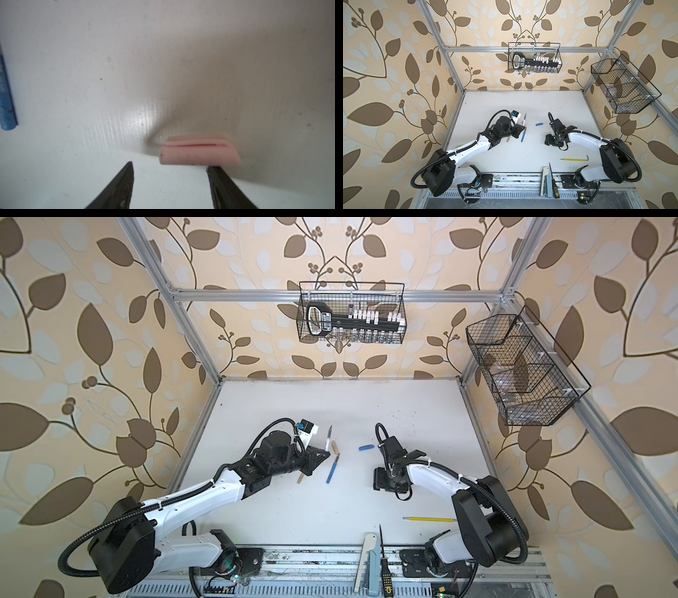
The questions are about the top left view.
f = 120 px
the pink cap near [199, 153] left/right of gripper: Right.
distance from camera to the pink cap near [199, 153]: 0.085 m.
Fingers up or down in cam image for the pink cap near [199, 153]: Up.
